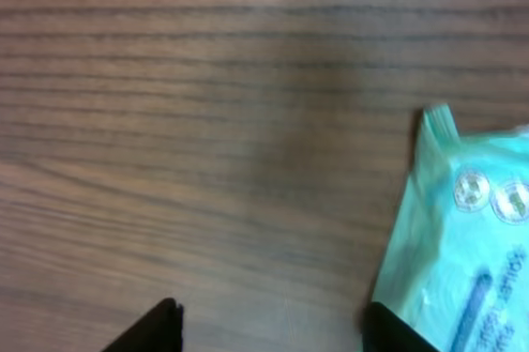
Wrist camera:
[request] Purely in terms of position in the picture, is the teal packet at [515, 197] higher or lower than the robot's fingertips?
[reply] higher
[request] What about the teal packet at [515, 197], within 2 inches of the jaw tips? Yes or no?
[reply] no
